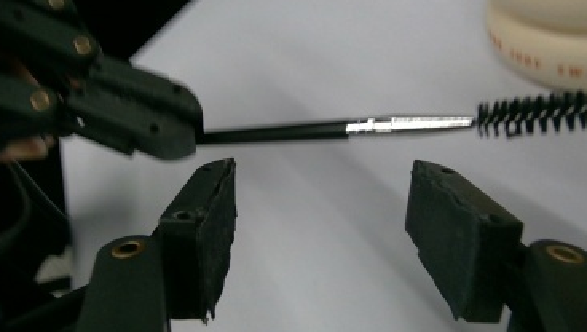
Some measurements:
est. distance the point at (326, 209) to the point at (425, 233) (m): 0.092
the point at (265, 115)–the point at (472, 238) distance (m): 0.197
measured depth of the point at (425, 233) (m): 0.091
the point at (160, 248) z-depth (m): 0.067
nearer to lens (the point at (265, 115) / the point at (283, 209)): point at (283, 209)
